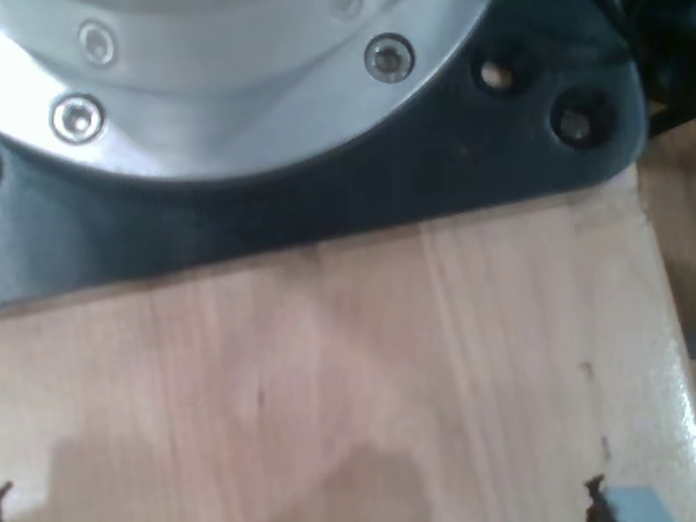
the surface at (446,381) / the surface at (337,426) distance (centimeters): 2.1
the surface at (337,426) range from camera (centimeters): 17.6
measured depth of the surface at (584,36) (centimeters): 18.0
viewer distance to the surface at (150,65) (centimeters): 15.6
